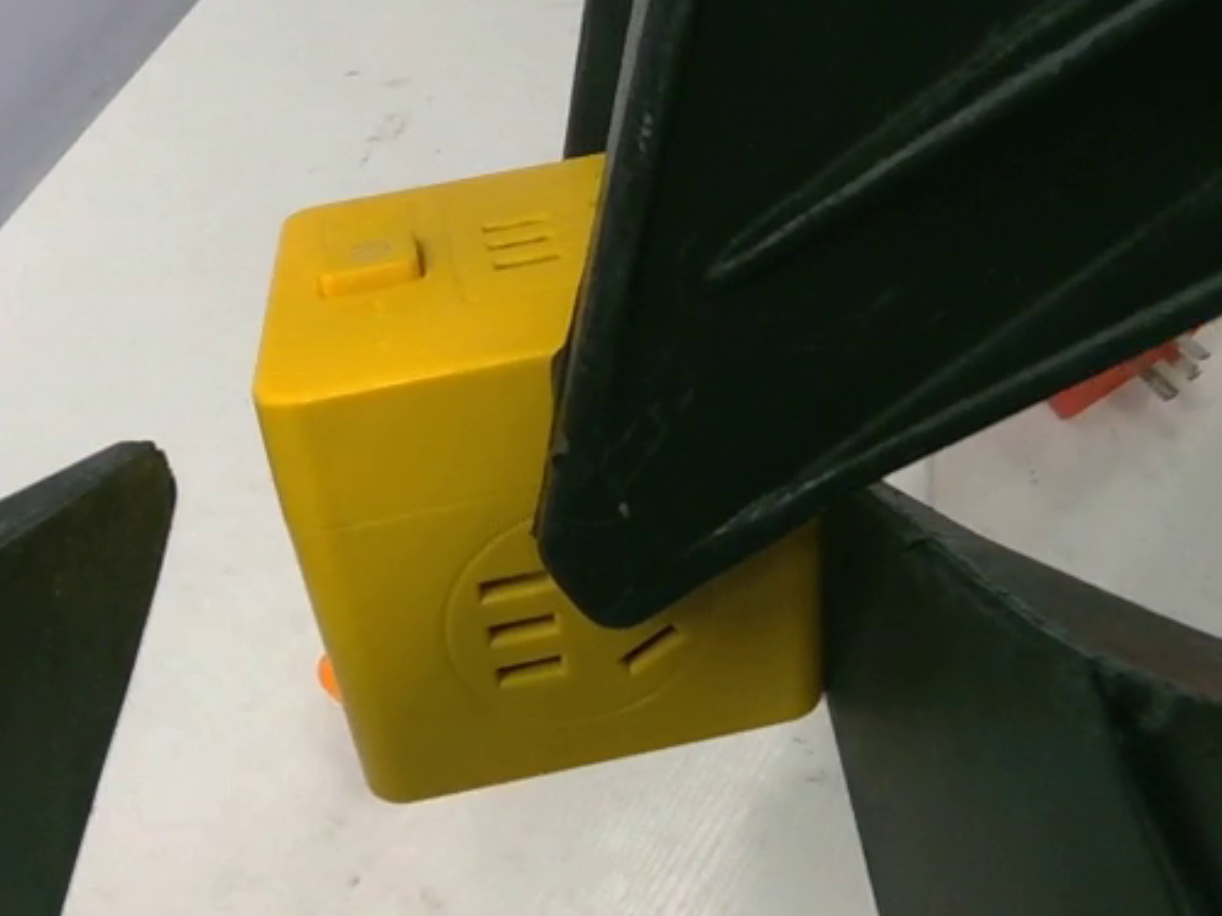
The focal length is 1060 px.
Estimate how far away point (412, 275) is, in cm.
11.9
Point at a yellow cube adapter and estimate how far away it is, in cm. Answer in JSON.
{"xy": [493, 691], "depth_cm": 11.9}
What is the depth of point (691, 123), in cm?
8.5
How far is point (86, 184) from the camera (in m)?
0.643
